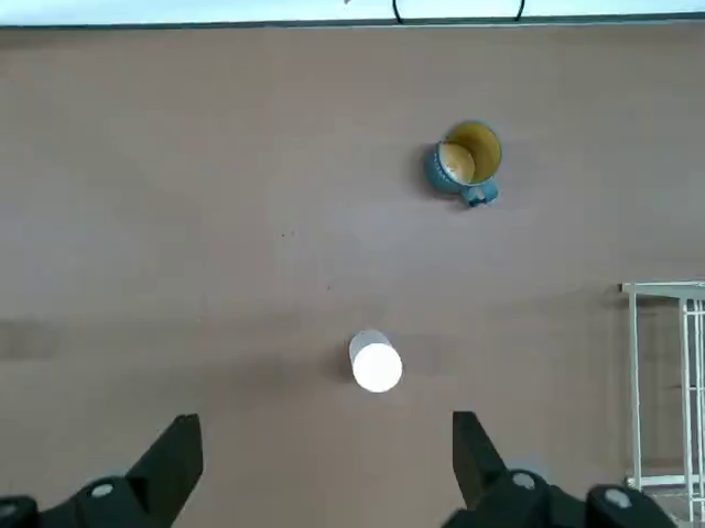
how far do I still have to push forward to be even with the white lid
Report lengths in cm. 32.6 cm ahead.
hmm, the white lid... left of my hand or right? For the white lid, it's right.
